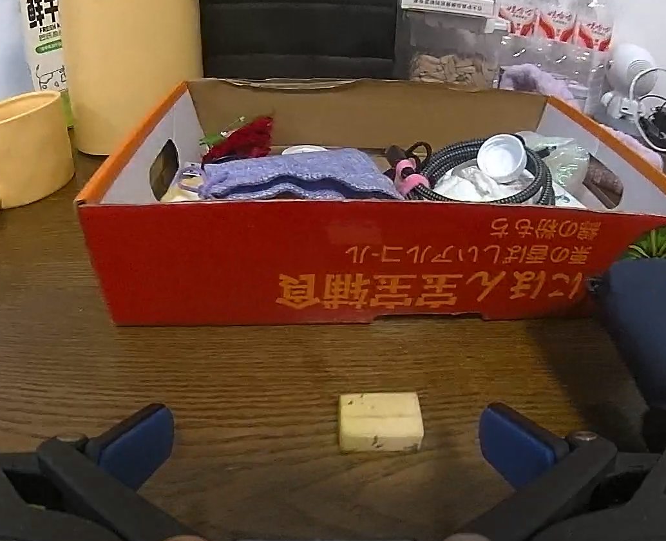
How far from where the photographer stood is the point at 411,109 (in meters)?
0.398

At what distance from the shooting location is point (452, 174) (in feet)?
0.972

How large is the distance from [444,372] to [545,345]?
0.061 metres

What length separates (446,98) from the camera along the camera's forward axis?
39.3 cm

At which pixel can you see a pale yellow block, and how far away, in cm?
(380,421), 17.7 cm

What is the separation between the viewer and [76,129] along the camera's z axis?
0.415 m

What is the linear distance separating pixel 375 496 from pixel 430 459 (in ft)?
0.091

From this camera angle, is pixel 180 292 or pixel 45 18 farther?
pixel 45 18

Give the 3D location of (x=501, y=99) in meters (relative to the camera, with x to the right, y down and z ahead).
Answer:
(0.151, -0.154, 0.395)

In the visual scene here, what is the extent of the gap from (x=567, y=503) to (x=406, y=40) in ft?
1.800

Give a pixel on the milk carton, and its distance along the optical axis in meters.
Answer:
(42,20), 0.415 meters

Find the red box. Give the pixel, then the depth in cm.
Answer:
(395, 272), 21.6 cm

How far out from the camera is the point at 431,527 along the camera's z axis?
0.152 metres

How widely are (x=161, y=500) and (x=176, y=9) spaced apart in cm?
39.6

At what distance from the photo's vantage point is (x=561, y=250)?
21.5 centimetres

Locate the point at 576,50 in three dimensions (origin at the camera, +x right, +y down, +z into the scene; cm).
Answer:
(33.5, -30.6, 55.3)

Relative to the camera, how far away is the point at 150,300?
0.720 ft

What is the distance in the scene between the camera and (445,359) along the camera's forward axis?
0.221 metres

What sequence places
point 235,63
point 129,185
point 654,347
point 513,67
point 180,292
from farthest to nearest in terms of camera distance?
point 235,63 → point 513,67 → point 129,185 → point 180,292 → point 654,347

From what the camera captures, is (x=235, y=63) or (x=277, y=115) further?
(x=235, y=63)
